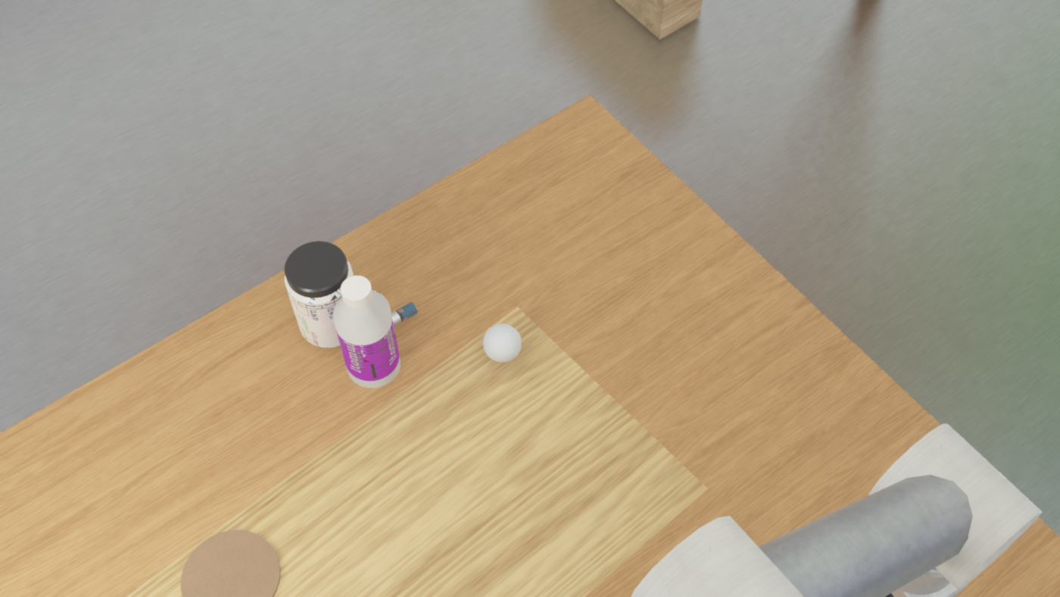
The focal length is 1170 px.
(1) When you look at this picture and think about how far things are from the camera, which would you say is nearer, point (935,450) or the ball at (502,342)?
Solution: That's point (935,450).
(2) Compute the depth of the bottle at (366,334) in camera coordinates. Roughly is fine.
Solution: Depth: 1.19 metres.
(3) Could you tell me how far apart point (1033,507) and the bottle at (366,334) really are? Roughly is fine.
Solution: Close to 0.67 metres.
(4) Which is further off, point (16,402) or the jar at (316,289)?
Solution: Farther: point (16,402)
